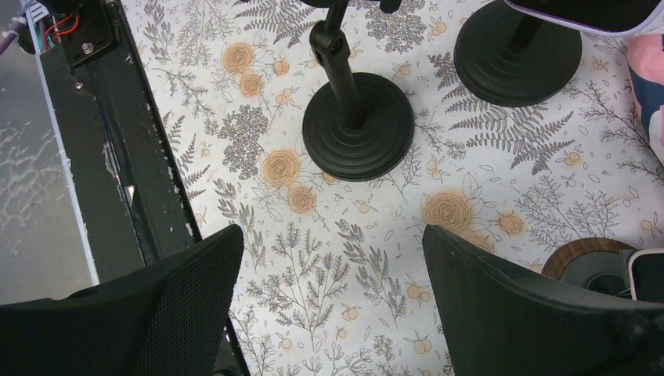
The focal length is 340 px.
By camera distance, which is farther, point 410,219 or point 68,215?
point 68,215

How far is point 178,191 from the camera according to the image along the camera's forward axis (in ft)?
1.227

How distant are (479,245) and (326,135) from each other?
17.6cm

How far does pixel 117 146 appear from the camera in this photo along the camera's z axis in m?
0.400

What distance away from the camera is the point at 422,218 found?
319 mm

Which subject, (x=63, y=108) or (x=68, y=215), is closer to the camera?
(x=68, y=215)

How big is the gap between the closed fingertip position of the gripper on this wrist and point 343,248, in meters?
0.182

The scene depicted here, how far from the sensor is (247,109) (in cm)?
37.8

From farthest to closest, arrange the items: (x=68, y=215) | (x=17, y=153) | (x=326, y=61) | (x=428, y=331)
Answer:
(x=17, y=153), (x=68, y=215), (x=428, y=331), (x=326, y=61)

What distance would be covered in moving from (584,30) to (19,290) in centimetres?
57.2

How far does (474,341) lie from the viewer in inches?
3.84

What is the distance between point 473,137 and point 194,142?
0.298m

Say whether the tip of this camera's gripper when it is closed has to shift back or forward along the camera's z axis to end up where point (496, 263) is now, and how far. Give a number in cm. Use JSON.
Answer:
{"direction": "back", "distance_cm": 5.1}

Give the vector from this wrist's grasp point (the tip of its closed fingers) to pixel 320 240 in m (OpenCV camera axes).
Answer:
(-0.014, 0.029, 0.184)

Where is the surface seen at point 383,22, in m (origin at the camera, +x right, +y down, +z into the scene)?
(0.052, -0.185, 0.367)

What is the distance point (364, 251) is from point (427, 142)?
0.124m

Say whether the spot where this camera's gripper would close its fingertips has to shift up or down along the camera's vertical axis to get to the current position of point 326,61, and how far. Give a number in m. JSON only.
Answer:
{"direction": "up", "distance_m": 0.102}

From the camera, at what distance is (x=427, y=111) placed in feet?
1.109

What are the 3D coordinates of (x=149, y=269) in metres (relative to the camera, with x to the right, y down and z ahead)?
(-0.052, 0.022, 0.094)

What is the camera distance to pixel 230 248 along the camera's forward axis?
13.4 cm

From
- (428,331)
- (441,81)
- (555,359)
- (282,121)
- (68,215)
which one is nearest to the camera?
(555,359)

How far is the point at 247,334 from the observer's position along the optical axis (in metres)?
0.329

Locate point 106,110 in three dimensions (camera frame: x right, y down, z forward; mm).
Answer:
(-281, -100, 413)

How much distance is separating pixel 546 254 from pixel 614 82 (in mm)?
174

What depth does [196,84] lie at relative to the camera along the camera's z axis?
397 mm

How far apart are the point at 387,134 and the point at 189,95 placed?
0.241m

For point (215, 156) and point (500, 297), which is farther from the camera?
point (215, 156)
